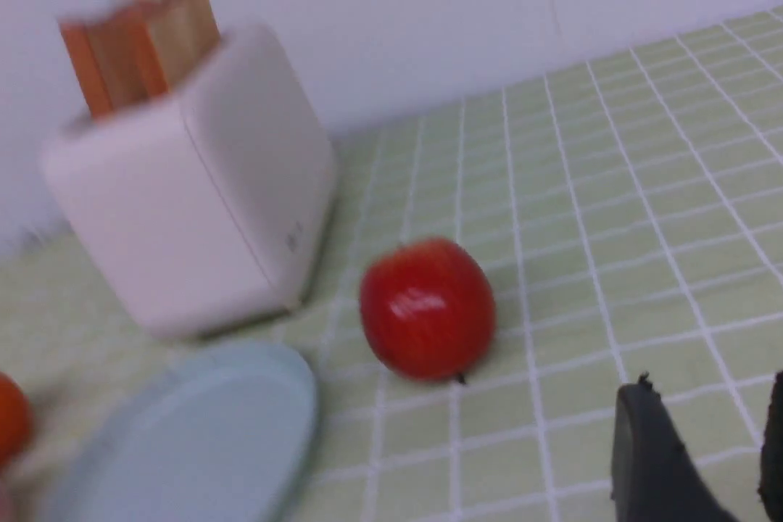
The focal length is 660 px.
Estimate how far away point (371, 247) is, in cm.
56.0
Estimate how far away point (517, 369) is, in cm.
38.3
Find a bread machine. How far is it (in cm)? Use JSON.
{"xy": [195, 210], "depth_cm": 43.6}
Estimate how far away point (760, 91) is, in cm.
55.6
